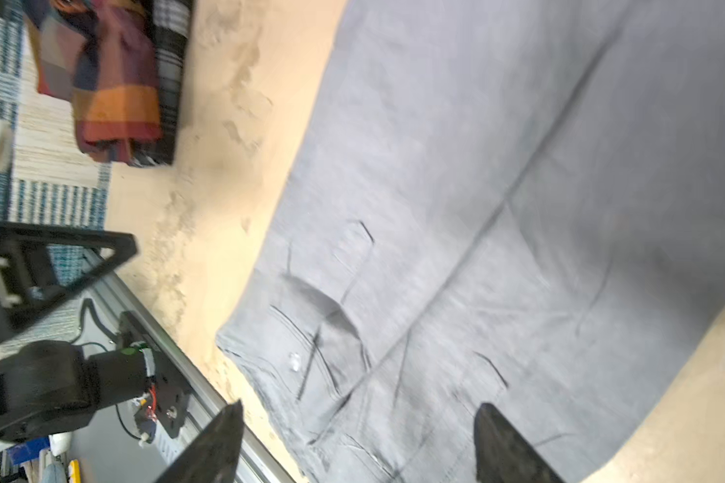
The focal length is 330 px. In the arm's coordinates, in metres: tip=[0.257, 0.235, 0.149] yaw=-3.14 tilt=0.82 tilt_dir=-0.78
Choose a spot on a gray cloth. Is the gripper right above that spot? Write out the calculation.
Gray cloth: pixel (566, 149)
Where the gripper would land: (481, 343)
Offset right in the image ≈ 0.047 m
Offset up in the image ≈ 0.099 m
Image right, in the arm's axes = (cos(yaw), sin(yaw)) = (cos(-3.14), sin(-3.14)) = (-1.000, -0.002)
Image up, in the arm's axes = (-sin(yaw), cos(yaw)) = (0.002, -1.000)
Move = offset right × image right + offset up × image up = 0.047 × (-1.000, -0.002) + 0.099 × (0.002, -1.000) = (-0.047, -0.099) m
New position = tip + move = (0.257, 0.235) + (-0.047, -0.099) = (0.210, 0.136) m
Distance to move = √((-0.047)² + (-0.099)²) = 0.110 m
Lined up (within 0.02 m)? 0.110 ≥ 0.02, so no
